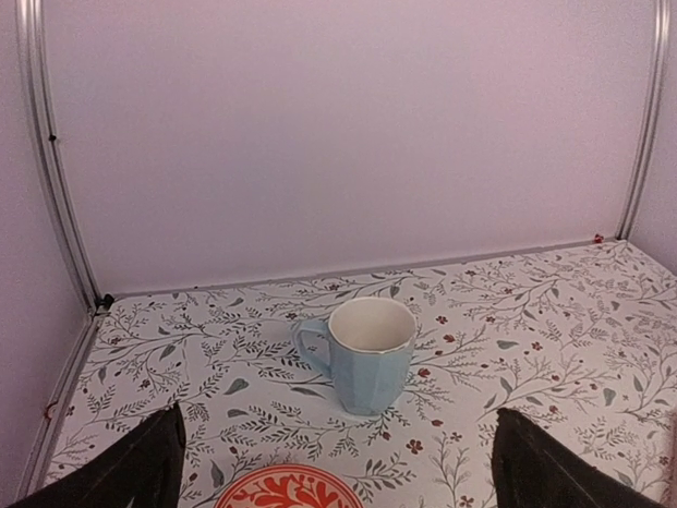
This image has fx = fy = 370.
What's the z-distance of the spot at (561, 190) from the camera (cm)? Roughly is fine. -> Approx. 67 cm.
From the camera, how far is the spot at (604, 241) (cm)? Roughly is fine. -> Approx. 76 cm.
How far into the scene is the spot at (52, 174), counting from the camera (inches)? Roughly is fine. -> Approx. 17 in.
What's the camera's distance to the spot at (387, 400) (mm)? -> Approx. 348 mm.
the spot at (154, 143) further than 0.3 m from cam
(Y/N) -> Y.
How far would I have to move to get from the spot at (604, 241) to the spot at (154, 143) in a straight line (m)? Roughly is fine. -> Approx. 0.98 m.
